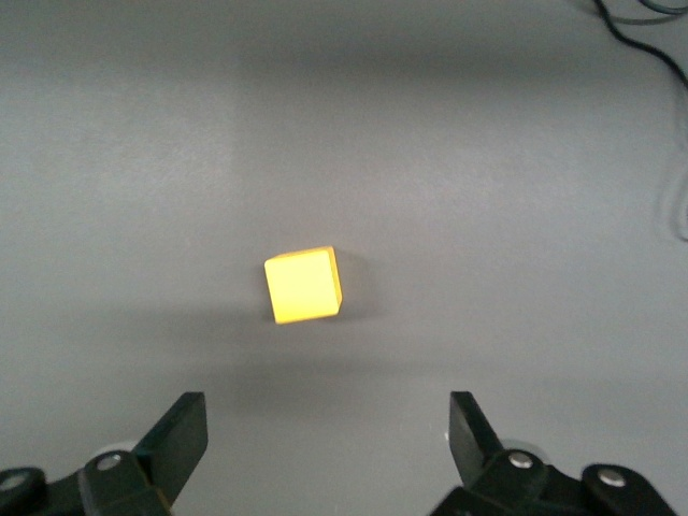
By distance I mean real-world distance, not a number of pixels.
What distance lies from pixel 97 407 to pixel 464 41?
0.469m

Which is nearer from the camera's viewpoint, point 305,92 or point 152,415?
point 305,92

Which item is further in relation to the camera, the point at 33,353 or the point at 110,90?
the point at 33,353

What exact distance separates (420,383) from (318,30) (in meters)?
0.321

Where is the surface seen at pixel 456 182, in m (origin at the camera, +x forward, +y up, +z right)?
(0.358, 0.067, 0.094)

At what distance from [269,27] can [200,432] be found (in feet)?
1.086

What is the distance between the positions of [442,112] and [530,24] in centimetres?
10.2

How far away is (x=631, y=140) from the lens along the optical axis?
0.350 meters

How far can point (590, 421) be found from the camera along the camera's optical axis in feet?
1.229

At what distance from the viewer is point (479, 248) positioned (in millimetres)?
363

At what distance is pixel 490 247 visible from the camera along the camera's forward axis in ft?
1.190

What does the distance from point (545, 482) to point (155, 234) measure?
1.179 feet

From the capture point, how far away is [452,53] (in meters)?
0.349

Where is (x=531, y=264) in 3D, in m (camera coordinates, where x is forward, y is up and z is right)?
(0.363, -0.005, 0.162)

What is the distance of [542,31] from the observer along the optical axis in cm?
34.5

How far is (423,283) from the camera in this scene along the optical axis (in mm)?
368

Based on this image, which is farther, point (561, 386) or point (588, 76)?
point (561, 386)

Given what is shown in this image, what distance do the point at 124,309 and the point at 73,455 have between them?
15.5 cm

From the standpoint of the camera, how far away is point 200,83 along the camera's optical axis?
358 millimetres

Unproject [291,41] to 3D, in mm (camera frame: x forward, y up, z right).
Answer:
(352, 186, -47)

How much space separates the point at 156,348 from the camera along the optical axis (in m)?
0.383
